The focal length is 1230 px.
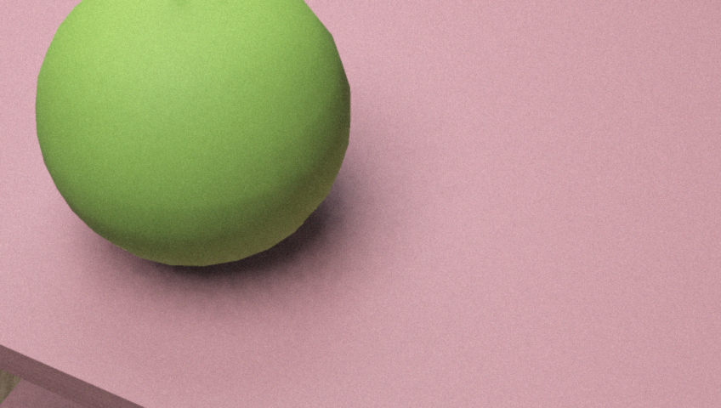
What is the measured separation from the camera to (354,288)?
1.019 ft

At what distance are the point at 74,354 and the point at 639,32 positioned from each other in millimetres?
201

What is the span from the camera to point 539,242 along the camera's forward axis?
0.321 meters

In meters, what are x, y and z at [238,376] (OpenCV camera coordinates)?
(-0.029, 0.041, 0.292)

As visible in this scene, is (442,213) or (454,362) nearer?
(454,362)

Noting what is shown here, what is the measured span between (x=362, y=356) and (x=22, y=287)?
0.089m

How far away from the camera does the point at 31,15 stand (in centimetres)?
39.3

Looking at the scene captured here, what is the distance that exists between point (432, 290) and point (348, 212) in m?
0.035

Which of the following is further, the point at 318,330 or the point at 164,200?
the point at 318,330

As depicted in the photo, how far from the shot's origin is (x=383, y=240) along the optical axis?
32.2cm

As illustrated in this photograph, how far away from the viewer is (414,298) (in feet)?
1.011

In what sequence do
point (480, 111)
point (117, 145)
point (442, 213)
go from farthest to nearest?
point (480, 111), point (442, 213), point (117, 145)

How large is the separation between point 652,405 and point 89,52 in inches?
5.99

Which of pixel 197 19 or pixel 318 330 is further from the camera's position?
pixel 318 330

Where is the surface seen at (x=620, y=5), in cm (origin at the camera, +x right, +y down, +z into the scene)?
(8.4, -6.4, 39.4)

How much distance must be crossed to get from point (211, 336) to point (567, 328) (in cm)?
8.7

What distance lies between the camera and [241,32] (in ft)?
0.900

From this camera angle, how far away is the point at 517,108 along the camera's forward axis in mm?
359

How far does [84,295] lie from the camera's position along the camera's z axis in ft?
1.016

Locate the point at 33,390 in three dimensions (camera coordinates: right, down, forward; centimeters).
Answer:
(-16.2, 9.2, 60.7)

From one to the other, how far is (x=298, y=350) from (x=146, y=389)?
0.122 feet

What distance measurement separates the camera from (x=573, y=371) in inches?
11.49

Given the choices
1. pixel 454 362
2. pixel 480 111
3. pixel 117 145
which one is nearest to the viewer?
pixel 117 145
